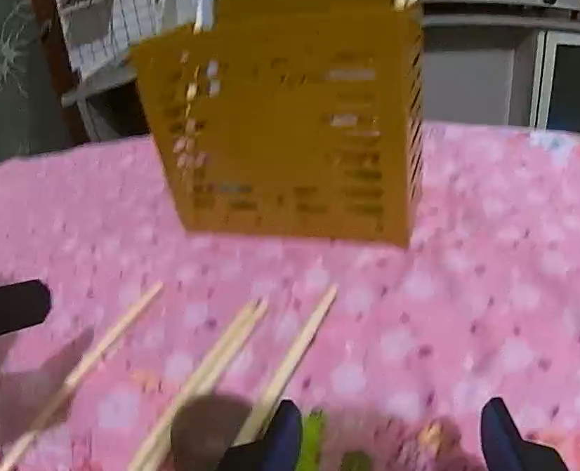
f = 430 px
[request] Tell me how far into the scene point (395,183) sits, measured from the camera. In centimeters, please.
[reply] About 21.4 cm.
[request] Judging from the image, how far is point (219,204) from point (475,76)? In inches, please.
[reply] About 41.9 in.
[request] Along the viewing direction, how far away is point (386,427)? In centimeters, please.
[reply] About 14.7 cm.
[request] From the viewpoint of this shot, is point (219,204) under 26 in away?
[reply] Yes.
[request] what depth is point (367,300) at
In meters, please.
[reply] About 0.203 m.
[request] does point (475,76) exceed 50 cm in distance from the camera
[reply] Yes.
